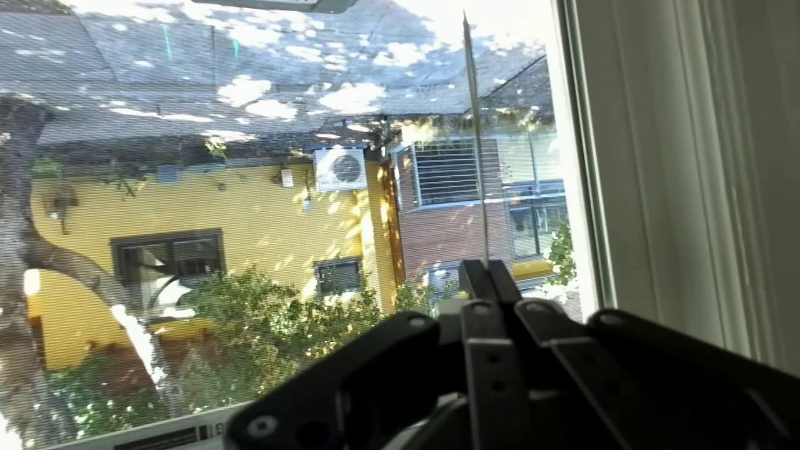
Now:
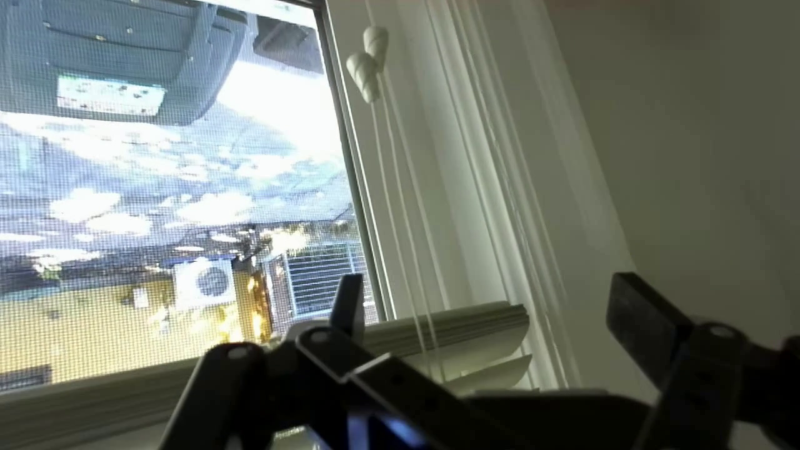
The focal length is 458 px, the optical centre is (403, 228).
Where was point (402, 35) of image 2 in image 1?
out of view
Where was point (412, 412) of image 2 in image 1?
on the gripper
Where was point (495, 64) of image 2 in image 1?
out of view
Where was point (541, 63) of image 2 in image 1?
out of view
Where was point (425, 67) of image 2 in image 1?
out of view
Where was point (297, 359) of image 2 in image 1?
on the gripper
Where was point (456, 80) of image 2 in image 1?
out of view
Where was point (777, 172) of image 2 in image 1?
out of view
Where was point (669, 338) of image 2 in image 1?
on the gripper
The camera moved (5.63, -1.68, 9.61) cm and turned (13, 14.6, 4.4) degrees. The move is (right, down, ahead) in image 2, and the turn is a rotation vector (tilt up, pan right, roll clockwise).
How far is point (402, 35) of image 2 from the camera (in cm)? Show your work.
Match in image 1: out of view, so can't triangulate
Depth by eye ≈ 32.7 cm
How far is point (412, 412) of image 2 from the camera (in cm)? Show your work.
Match in image 1: it moves with the camera, so can't triangulate
Depth by eye ≈ 8.2 cm
